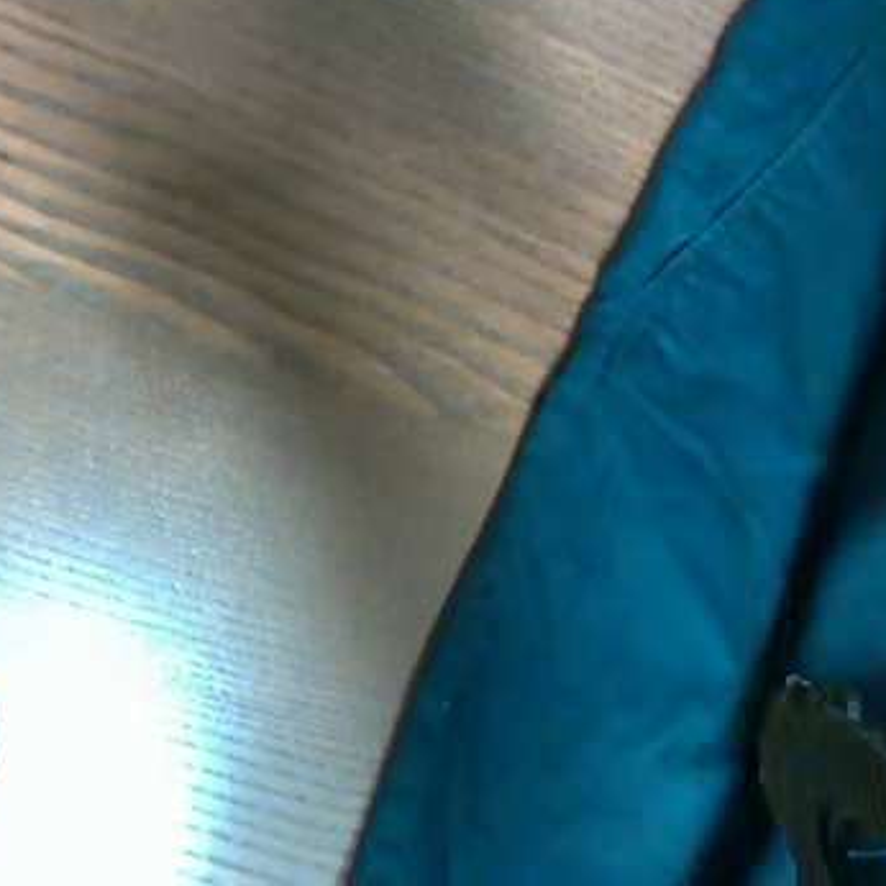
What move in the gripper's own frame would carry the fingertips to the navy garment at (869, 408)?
Right by 191 mm, then down by 64 mm, then forward by 225 mm
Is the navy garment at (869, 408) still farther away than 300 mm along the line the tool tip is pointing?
No
